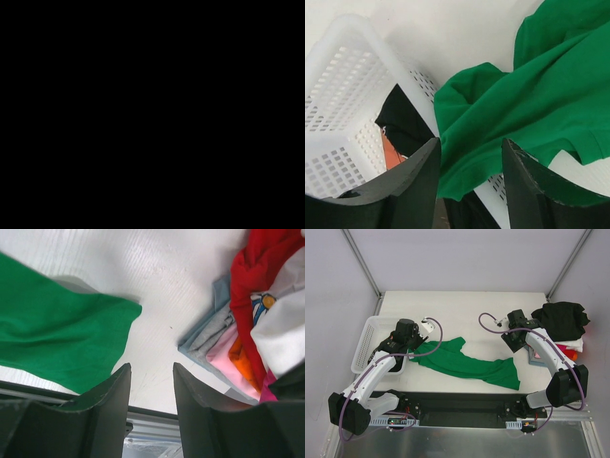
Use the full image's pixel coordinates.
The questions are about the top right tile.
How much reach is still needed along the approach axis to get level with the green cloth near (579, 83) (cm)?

5.5 cm.

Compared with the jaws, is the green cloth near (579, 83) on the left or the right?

Right.

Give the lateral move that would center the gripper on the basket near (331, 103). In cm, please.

18.0 cm to the left.

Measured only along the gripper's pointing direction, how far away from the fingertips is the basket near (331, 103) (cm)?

14.1 cm.

